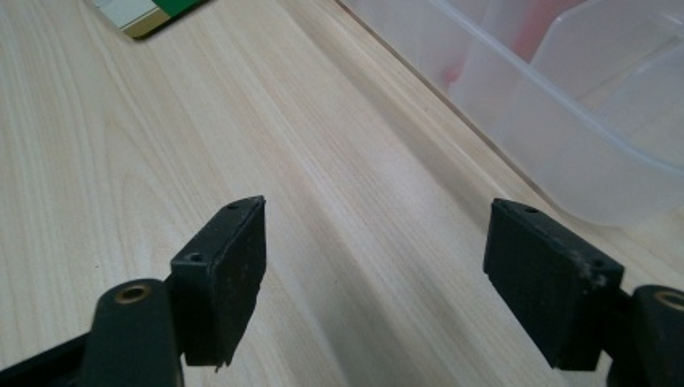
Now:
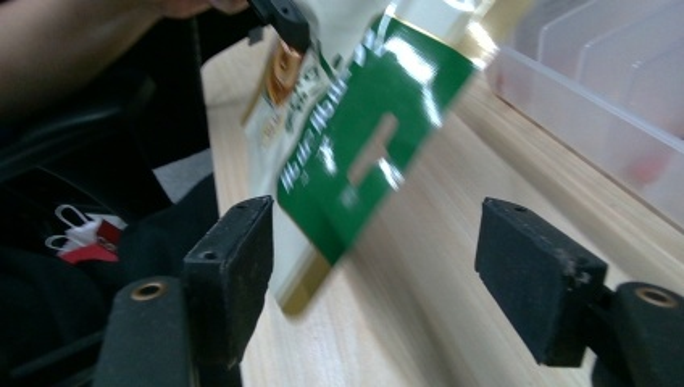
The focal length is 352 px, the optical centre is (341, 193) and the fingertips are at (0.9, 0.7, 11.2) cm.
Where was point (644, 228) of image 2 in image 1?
[449, 129]
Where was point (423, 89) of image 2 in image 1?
out of view
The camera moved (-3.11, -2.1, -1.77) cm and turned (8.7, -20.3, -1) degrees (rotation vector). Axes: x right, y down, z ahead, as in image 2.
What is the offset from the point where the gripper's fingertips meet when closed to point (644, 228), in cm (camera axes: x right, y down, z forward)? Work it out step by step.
In image 1: (449, 129)
Lens distortion: small
Without the rotation = (449, 129) rotated by (-8.7, 20.3, 1) degrees = (607, 180)
Parallax in y = 180 - 228 = -48 px
Pixels from centre = 180 - 193 = -13 px
Depth = (focal length * move down - pixels from centre * move ahead) / parallax = (352 * (-2.1) - (-13) * (-1.77)) / (-48) = (-739.2 - 23.01) / (-48) = -762.21 / (-48) = 15.9 cm
Right of the camera = (x - centre x) * depth / focal length = (644 - 341) * 15.9 / 352 = 13.7 cm
Down from the camera = (y - centre y) * depth / focal length = (228 - 193) * 15.9 / 352 = 1.6 cm
Offset = (right, down, depth) - fingertips = (13.7, 1.6, 15.9) - (0.9, 0.7, 11.2) = (12.8, 0.9, 4.7) cm
Would closing now pinch that exact spot? no
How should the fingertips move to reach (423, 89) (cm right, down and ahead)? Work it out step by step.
In image 1: out of view, so can't triangulate
Depth ≈ 11.5 cm
Right of the camera = (x - centre x) * depth / focal length = (423 - 341) * 11.5 / 352 = 2.7 cm
Down from the camera = (y - centre y) * depth / focal length = (89 - 193) * 11.5 / 352 = -3.4 cm
Offset = (right, down, depth) - fingertips = (2.7, -3.4, 11.5) - (0.9, 0.7, 11.2) = (1.8, -4.1, 0.3) cm
Would closing now pinch that exact spot? no
